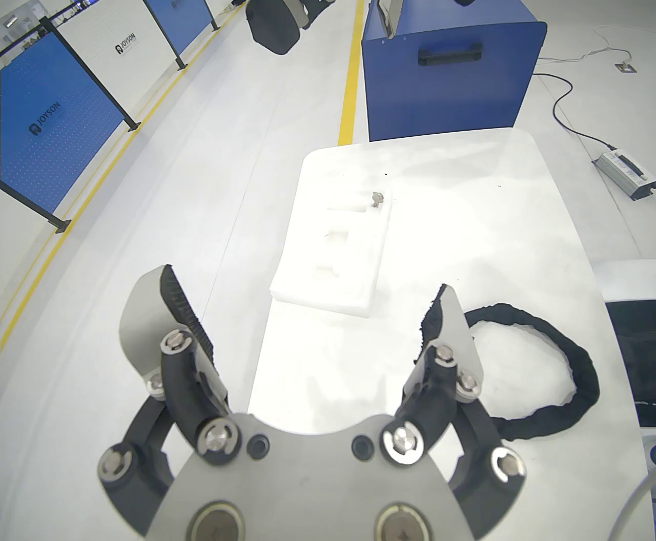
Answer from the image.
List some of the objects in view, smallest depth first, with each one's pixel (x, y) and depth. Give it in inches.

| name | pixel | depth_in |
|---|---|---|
| small metal part | [397, 522] | 1.8 |
| small metal part | [217, 521] | 1.8 |
| small metal part | [506, 463] | 2.3 |
| small metal part | [468, 389] | 3.1 |
| black fabric ring | [549, 420] | 12.2 |
| white foam tray | [330, 260] | 19.8 |
| blue metal cabinet | [448, 66] | 22.1 |
| white barrier panel | [120, 41] | 101.7 |
| blue barrier panel | [182, 21] | 131.2 |

